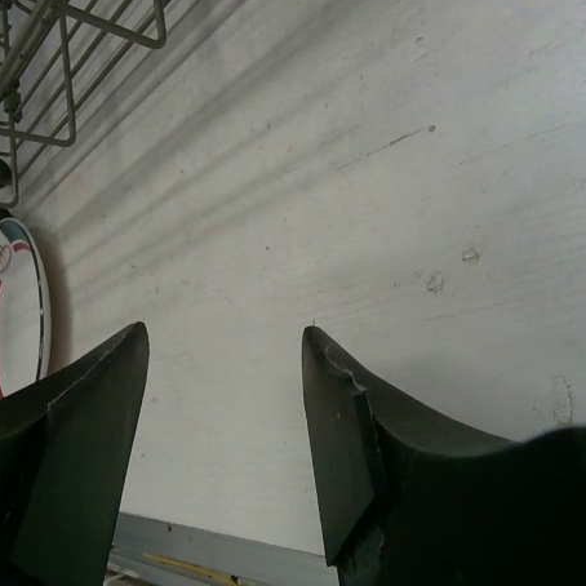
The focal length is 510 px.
end effector to the teal-and-red-banded plate located at [10, 298] axial	214 millimeters
required lateral move for the teal-and-red-banded plate located at [10, 298]	left
